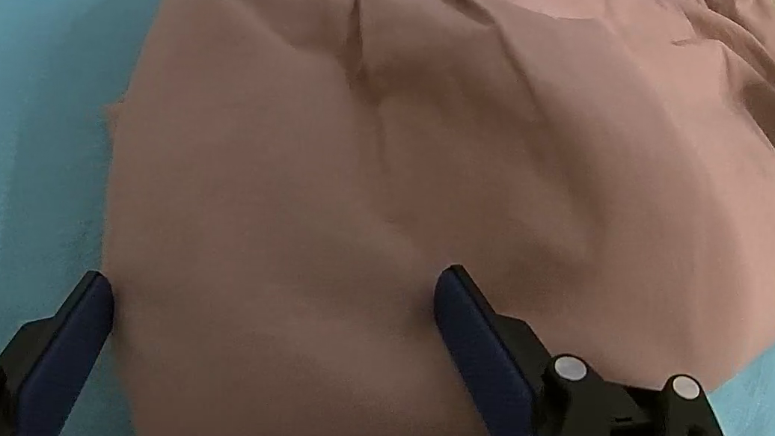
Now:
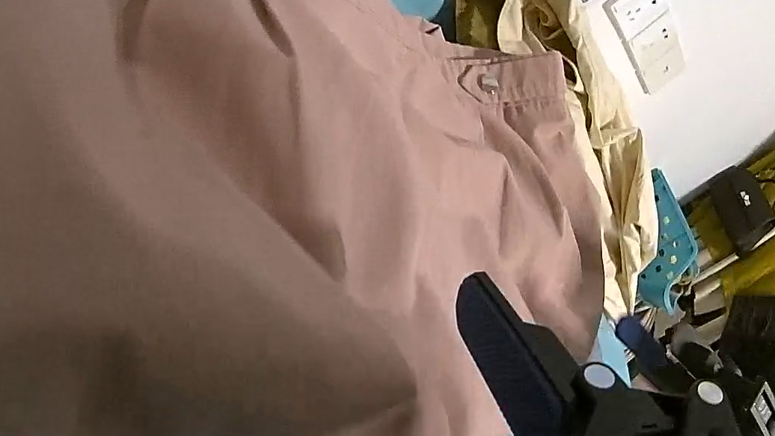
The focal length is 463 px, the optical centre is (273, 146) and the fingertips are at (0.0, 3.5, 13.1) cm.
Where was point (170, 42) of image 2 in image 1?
[394, 73]
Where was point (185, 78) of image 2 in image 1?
[422, 94]
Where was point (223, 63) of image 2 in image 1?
[445, 68]
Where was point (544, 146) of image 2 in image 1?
[749, 14]
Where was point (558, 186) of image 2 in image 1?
[774, 49]
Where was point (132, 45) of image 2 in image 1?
[367, 92]
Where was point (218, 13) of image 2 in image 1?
[419, 29]
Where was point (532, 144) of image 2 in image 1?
[737, 18]
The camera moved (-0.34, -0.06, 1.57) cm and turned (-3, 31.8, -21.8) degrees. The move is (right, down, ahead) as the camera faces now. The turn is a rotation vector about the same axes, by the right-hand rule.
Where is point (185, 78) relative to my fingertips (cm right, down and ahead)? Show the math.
Same point in image 1: (422, 94)
Lens distortion: small
Corrected for the turn = (422, 94) rotated by (3, -31.8, 21.8) degrees = (177, 80)
Disparity in x = 177 - 185 = -8 px, too small to triangulate
Depth by eye ≈ 13.3 cm
Right of the camera = (x - centre x) · depth / focal length = (185 - 273) · 13.3 / 463 = -2.5 cm
Down from the camera = (y - centre y) · depth / focal length = (78 - 146) · 13.3 / 463 = -2.0 cm
From the fingertips = (right, down, depth) - fingertips = (-2.5, -2.0, 13.3) - (0.0, 3.5, 13.1) = (-2.5, -5.5, 0.2) cm
Between the fingers? no
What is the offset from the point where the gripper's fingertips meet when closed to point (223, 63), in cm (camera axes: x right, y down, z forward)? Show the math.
Same point in image 1: (445, 68)
Lens distortion: too large to triangulate
Depth by eye ≈ 13.7 cm
Right of the camera = (x - centre x) · depth / focal length = (223 - 273) · 13.7 / 463 = -1.5 cm
Down from the camera = (y - centre y) · depth / focal length = (63 - 146) · 13.7 / 463 = -2.5 cm
From the fingertips = (right, down, depth) - fingertips = (-1.5, -2.5, 13.7) - (0.0, 3.5, 13.1) = (-1.5, -6.0, 0.6) cm
Between the fingers? no
